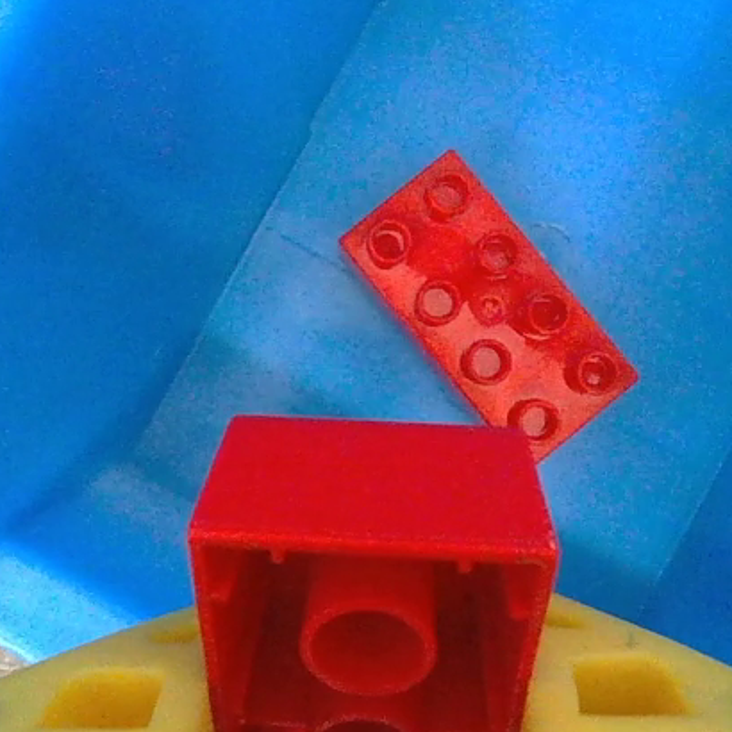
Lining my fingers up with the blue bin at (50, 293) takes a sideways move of 4.0 cm to the left.
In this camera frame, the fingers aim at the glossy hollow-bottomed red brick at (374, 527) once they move up.
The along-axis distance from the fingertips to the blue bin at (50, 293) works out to 1.5 cm.
